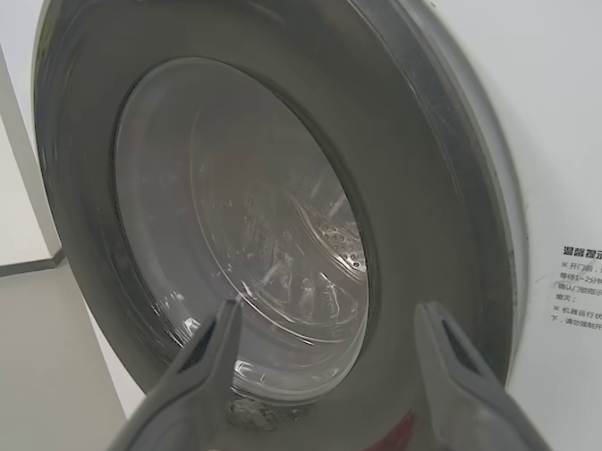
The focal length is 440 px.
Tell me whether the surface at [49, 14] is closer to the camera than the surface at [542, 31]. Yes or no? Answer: no
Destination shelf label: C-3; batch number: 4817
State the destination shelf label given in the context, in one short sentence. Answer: The destination shelf label is C-3.
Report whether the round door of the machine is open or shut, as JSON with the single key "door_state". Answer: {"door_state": "shut"}
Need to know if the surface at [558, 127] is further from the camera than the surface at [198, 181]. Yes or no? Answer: no
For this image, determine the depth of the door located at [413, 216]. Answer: about 0.216 m
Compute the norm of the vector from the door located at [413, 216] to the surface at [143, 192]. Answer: about 0.283 m
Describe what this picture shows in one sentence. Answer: A close-up, tilted view shows the round, dark-rimmed glass door of a white front-loading washing machine, with two grey gripper fingers at the bottom and printed Chinese text on the right.
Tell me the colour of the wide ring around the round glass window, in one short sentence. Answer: The ring is dark grey.
